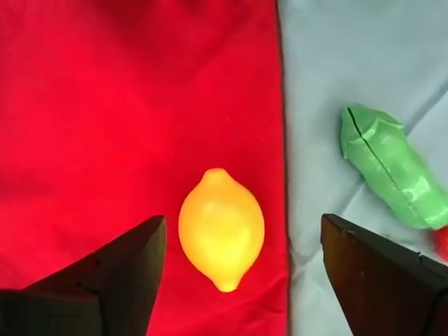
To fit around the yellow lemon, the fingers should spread 4.4 cm.
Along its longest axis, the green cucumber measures 8.6 cm.
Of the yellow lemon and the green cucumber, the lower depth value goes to the yellow lemon.
